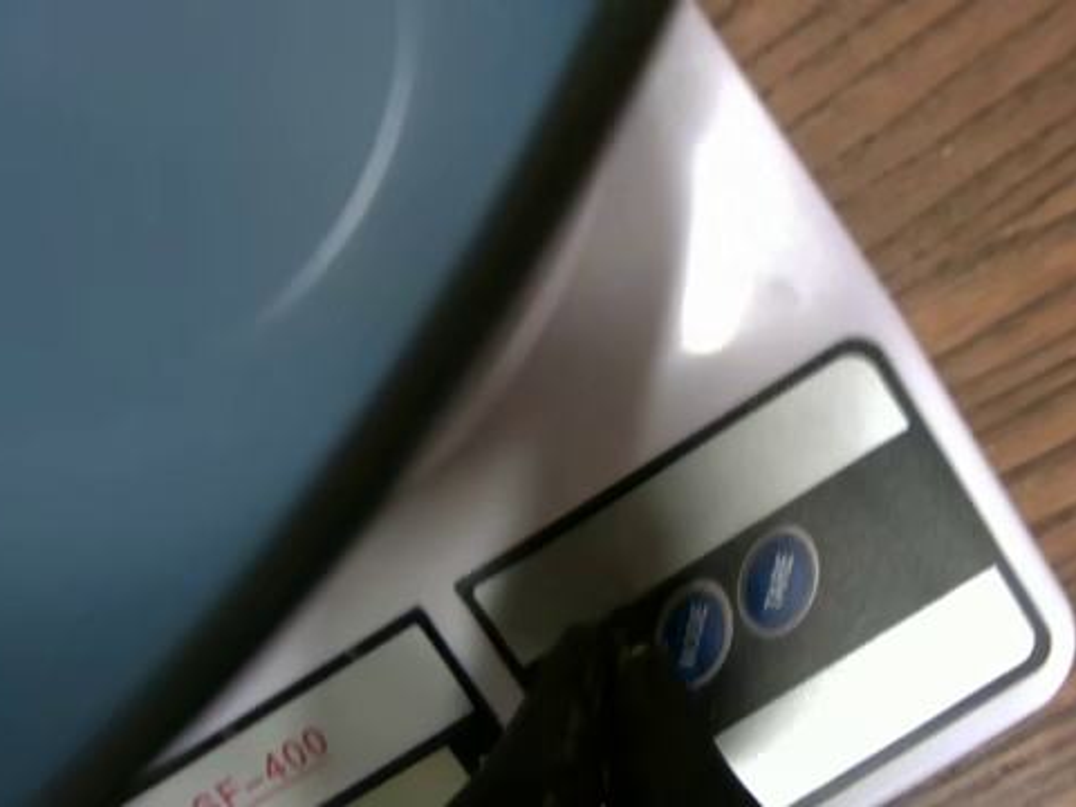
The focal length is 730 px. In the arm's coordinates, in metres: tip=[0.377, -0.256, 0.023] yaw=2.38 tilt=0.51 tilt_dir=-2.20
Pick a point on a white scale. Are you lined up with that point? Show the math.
White scale: pixel (700, 460)
Spot straight below the gripper: (612, 649)
Offset right in the picture ≈ 0.012 m
Offset up in the picture ≈ 0.027 m
Picture right, in the arm's axes = (cos(yaw), sin(yaw)) = (cos(2.38), sin(2.38)) = (-0.724, 0.690)
Picture up, in the arm's axes = (-sin(yaw), cos(yaw)) = (-0.690, -0.724)
Move = offset right * picture right + offset up * picture up = 0.012 * (-0.724, 0.690) + 0.027 * (-0.690, -0.724) = (-0.027, -0.011) m
Target = tip + move = (0.377, -0.256) + (-0.027, -0.011) = (0.350, -0.267) m
Distance to move = sqrt((-0.027)^2 + (-0.011)^2) = 0.029 m
Lined up (within 0.02 m)? 0.029 >= 0.02, so no
